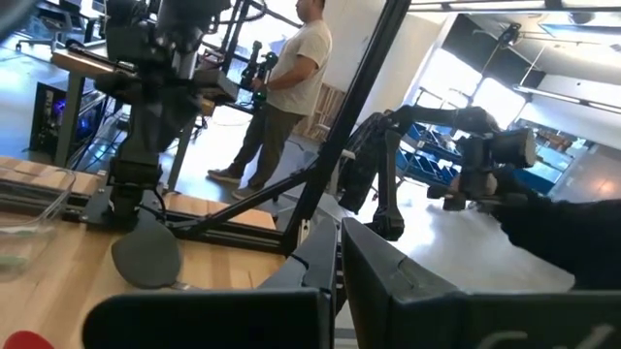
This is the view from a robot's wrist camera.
Report the point-to-point distance between the surface at column 248, row 158 and the surface at column 569, row 307. Round it. Tell me briefly. I'd say 9 ft.
How far into the scene is the surface at column 20, row 102, counting from the camera? Round it. Tell me briefly. It's about 9 ft away.
Estimate how far from the lens the surface at column 249, row 273 is. Round it. Tell me briefly. The surface at column 249, row 273 sits about 2 ft away.
Taking the surface at column 248, row 158 as the reference, how far behind it is the surface at column 553, row 98 in depth? Round it. Tell me briefly. Around 7 ft, I think.
Does the surface at column 23, row 119 appear closer to the camera than the surface at column 569, row 307 in this picture? Return a boolean. false
What's the distance to the surface at column 49, row 116 from the camera position? Round it. Tell me briefly. The camera is 7 ft from the surface at column 49, row 116.
From the surface at column 23, row 119, how far is the surface at column 249, row 273? Round it. Tell me briefly. Just about 9 ft.
how far away is the surface at column 553, row 98 from the surface at column 20, row 102
Round it. Tell me briefly. Around 22 ft, point to point.
